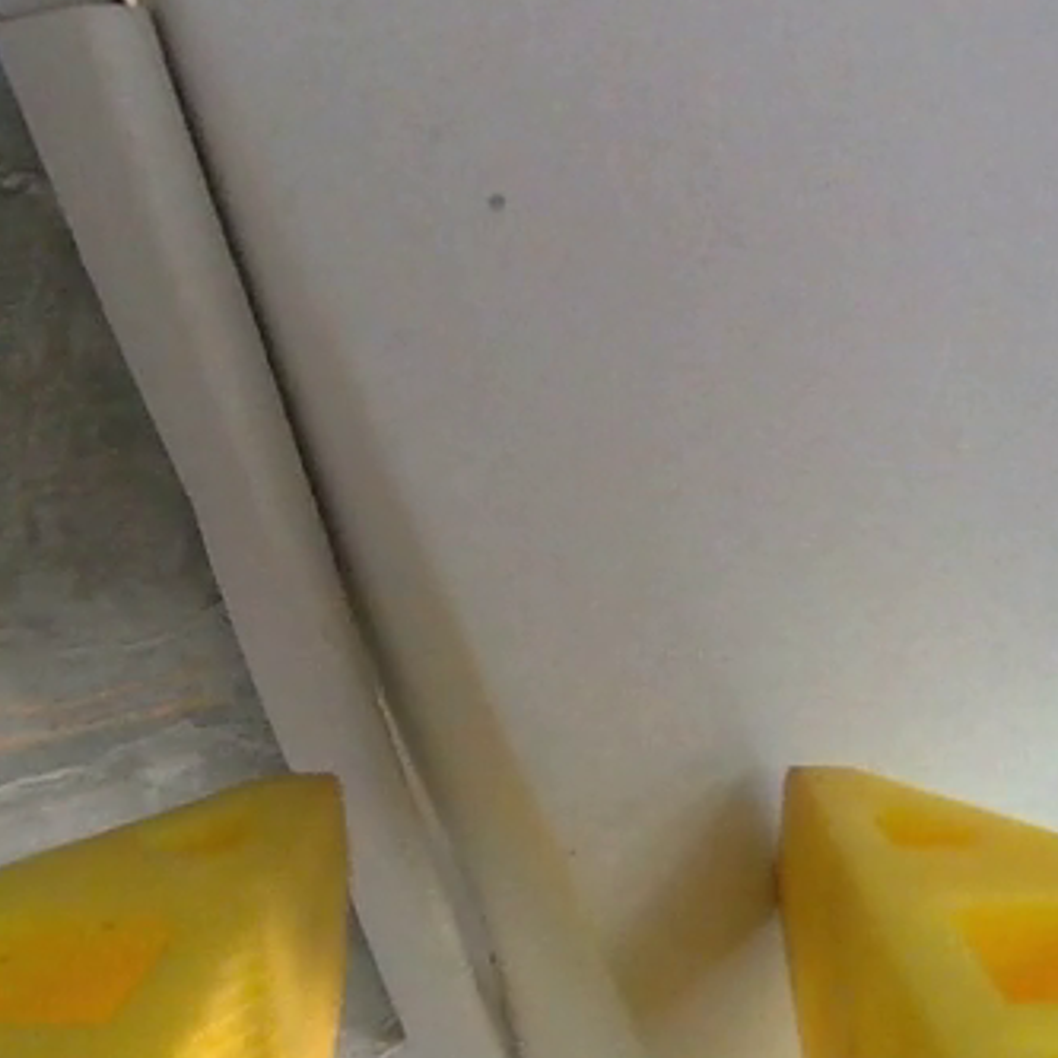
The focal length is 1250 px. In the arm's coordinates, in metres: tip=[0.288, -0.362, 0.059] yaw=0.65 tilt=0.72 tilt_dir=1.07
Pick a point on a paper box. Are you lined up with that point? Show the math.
Paper box: pixel (875, 243)
Where the gripper would land if lowered vertically: (557, 839)
Offset right in the picture ≈ 0.041 m
Offset up in the picture ≈ 0.042 m
Picture right, in the arm's axes = (cos(yaw), sin(yaw)) = (cos(0.65), sin(0.65)) = (0.796, 0.605)
Picture up, in the arm's axes = (-sin(yaw), cos(yaw)) = (-0.605, 0.796)
Move = offset right × picture right + offset up × picture up = 0.041 × (0.796, 0.605) + 0.042 × (-0.605, 0.796) = (0.007, 0.058) m
New position = tip + move = (0.288, -0.362) + (0.007, 0.058) = (0.295, -0.304) m
Length of the move = √(0.007² + 0.058²) = 0.058 m
Lined up (within 0.02 m)? 0.058 ≥ 0.02, so no
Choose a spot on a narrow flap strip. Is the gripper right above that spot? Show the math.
Narrow flap strip: pixel (192, 433)
Where the gripper would land if lowered vertically: (557, 839)
Offset right in the picture ≈ -0.015 m
Offset up in the picture ≈ 0.028 m
Picture right, in the arm's axes = (cos(yaw), sin(yaw)) = (cos(0.65), sin(0.65)) = (0.796, 0.605)
Picture up, in the arm's axes = (-sin(yaw), cos(yaw)) = (-0.605, 0.796)
Move = offset right × picture right + offset up × picture up = -0.015 × (0.796, 0.605) + 0.028 × (-0.605, 0.796) = (-0.029, 0.013) m
New position = tip + move = (0.288, -0.362) + (-0.029, 0.013) = (0.259, -0.349) m
Length of the move = √((-0.029)² + 0.013²) = 0.032 m
Lined up (within 0.02 m)? 0.032 ≥ 0.02, so no
